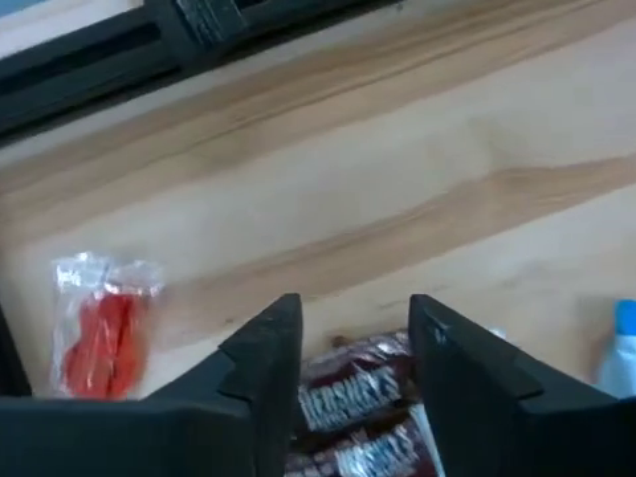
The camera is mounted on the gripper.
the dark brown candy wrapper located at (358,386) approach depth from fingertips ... 3.0 cm
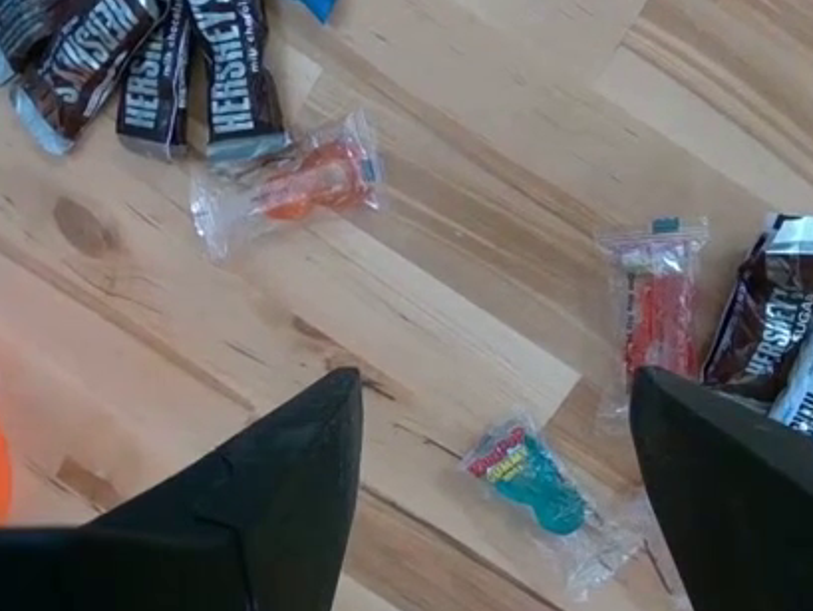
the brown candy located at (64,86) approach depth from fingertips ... 15.7 cm
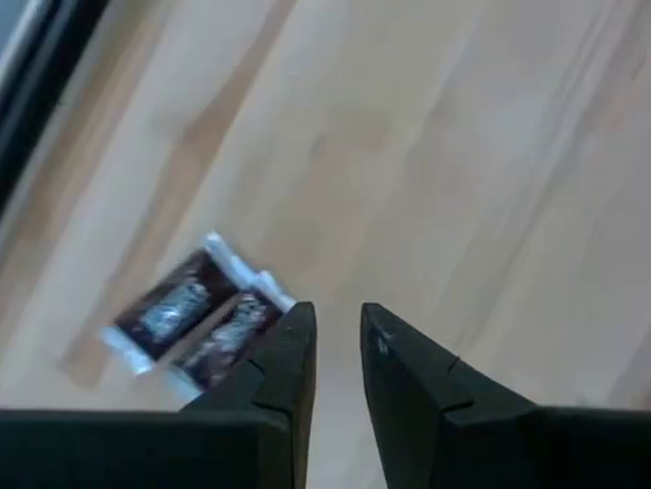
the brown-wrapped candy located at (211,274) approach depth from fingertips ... 10.8 cm
